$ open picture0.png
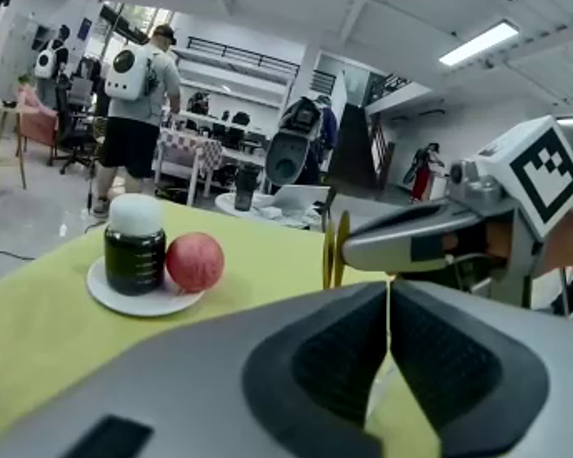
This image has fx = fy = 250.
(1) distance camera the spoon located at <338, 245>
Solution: 0.19m
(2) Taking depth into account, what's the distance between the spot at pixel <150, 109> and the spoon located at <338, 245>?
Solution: 2.47m
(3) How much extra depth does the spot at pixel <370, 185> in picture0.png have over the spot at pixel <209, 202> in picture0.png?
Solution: 2.07m
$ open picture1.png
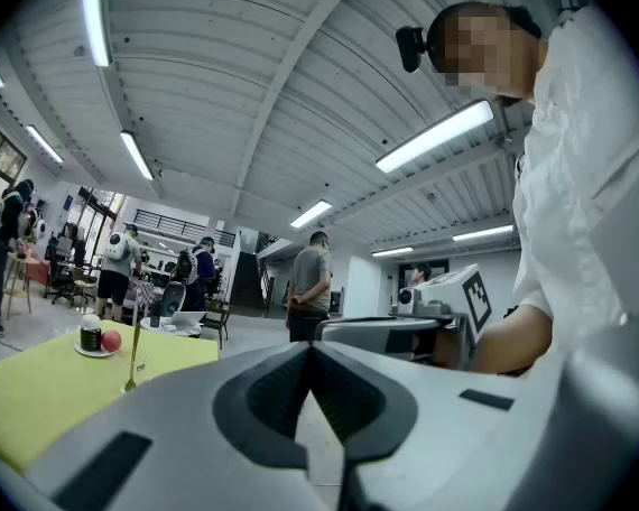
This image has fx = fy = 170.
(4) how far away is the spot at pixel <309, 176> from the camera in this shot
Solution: 2.24m
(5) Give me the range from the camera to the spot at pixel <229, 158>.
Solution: 1.91m
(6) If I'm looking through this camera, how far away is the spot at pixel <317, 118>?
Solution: 1.38m
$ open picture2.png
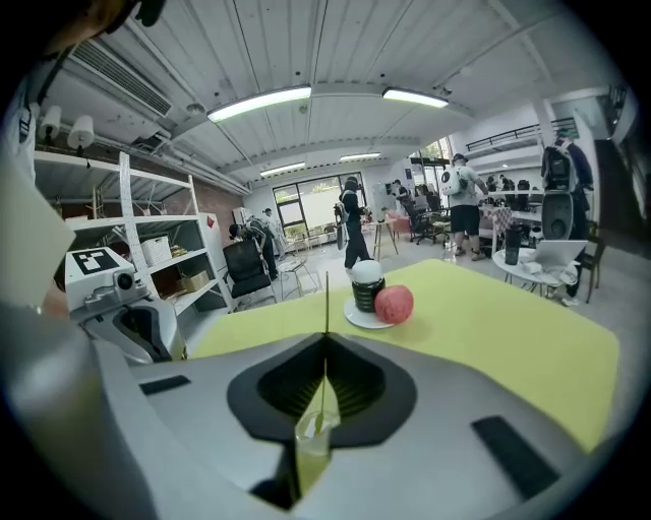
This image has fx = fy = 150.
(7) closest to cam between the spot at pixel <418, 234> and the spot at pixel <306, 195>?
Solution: the spot at pixel <418, 234>
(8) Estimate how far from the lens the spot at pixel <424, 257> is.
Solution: 2.26m
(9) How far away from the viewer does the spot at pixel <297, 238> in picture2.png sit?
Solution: 4.01m
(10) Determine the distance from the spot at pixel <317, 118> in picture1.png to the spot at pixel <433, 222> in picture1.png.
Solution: 2.76m
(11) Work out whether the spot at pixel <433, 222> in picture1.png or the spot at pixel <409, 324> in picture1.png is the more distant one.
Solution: the spot at pixel <433, 222> in picture1.png
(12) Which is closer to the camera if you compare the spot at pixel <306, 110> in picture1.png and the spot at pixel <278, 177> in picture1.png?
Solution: the spot at pixel <306, 110> in picture1.png
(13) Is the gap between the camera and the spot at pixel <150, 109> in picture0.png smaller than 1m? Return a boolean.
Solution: false
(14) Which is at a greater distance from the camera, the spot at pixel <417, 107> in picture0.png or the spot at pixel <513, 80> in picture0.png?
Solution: the spot at pixel <417, 107> in picture0.png
